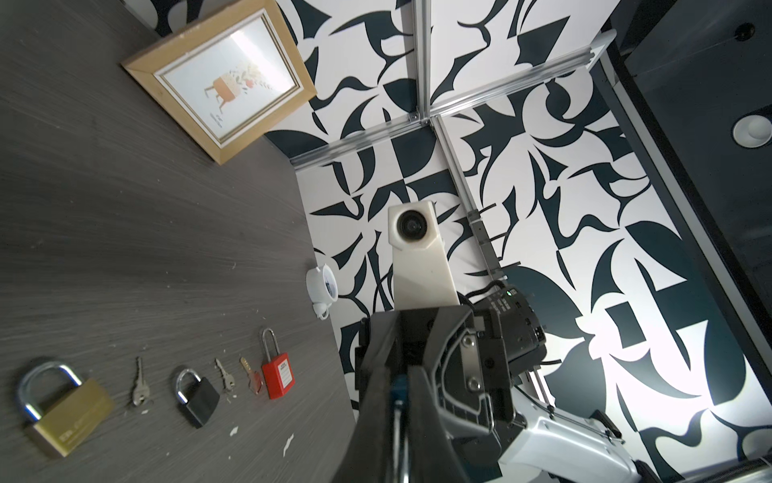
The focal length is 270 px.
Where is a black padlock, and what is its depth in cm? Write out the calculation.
Pixel: (199, 405)
Edges: (177, 375), (211, 414)
Size in the image = sqrt((211 - 177)**2 + (414 - 375)**2) = 52 px
Physical size ~ 5.0 cm
Depth = focal length * physical size / size in the image = 270 * 5.0 / 52 = 26.0 cm
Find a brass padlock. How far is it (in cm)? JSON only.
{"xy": [84, 405], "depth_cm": 18.2}
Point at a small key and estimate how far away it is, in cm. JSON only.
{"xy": [229, 379], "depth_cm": 31.3}
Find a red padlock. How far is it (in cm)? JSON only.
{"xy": [277, 371], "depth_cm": 37.7}
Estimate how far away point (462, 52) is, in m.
0.661
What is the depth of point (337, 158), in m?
0.840
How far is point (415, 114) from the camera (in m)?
0.808
